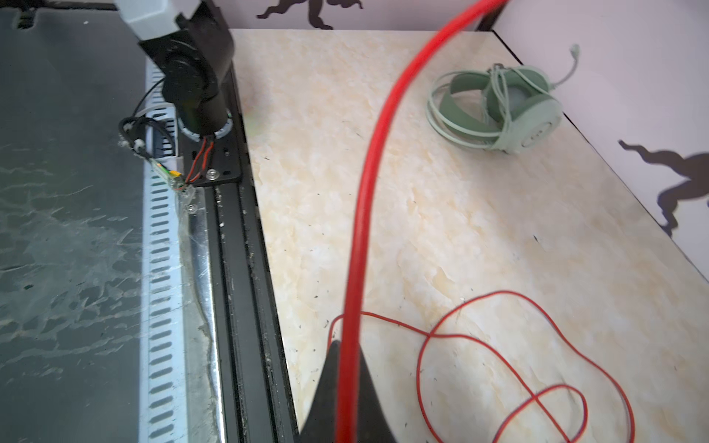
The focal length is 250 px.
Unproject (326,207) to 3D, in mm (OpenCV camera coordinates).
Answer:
(-25, -4, 359)

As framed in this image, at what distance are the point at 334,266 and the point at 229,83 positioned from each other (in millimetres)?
347

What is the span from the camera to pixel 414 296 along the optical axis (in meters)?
0.323

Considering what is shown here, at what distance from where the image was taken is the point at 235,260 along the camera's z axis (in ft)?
0.995

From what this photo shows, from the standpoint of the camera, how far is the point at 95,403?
224 millimetres

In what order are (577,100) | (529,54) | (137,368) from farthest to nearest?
(529,54) > (577,100) > (137,368)

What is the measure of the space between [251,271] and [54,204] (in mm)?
239

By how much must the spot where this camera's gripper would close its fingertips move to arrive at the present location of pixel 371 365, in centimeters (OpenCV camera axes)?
(3.2, 11.3, 18.5)

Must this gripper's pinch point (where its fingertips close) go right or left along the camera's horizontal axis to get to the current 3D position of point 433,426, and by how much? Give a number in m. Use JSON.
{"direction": "right", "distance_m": 0.096}

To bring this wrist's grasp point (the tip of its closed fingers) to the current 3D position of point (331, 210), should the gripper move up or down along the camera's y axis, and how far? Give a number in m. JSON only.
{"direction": "up", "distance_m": 0.049}

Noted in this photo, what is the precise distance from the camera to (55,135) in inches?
13.02

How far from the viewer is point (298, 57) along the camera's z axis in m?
0.499

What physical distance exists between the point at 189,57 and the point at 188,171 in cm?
13.3

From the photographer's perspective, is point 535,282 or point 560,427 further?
point 535,282

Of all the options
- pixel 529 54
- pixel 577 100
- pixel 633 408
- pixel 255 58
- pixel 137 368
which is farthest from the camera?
pixel 529 54

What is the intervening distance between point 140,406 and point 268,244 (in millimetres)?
180

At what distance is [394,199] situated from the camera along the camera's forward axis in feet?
1.266

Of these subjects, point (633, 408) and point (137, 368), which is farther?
point (633, 408)

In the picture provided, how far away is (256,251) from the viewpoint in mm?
313

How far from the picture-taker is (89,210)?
29.6cm

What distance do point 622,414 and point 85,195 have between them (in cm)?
69.8

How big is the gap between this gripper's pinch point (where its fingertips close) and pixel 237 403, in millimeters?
224

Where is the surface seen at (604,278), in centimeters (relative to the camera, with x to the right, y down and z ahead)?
(40.8, 10.2, 38.9)

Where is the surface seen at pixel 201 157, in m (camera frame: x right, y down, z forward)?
(-0.194, -0.067, 0.341)

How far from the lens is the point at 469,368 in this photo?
11.65 inches

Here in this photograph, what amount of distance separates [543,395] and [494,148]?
1.139 feet

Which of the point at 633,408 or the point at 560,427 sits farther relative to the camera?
the point at 633,408
